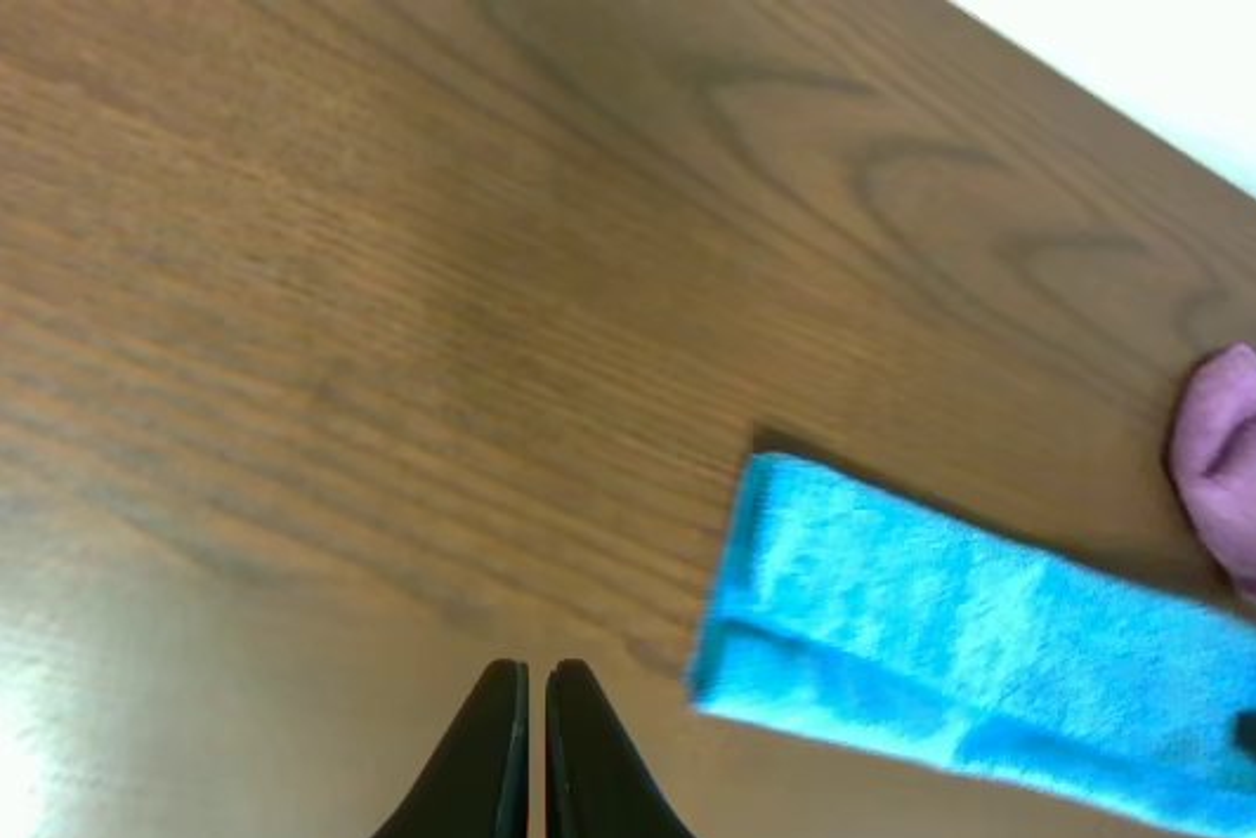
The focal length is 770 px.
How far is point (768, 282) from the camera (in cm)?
33.9
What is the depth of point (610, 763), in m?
0.07
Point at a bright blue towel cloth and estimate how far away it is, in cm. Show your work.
Location: (917, 640)
Opposite edges: (981, 774), (1037, 550)
Span in the image = sqrt((1037 - 981)^2 + (774 - 550)^2) = 231 px
True span: about 11.3 cm
Depth = focal length * true span / span in the image = 770 * 11.3 / 231 = 37.7 cm
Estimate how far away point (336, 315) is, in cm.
27.7
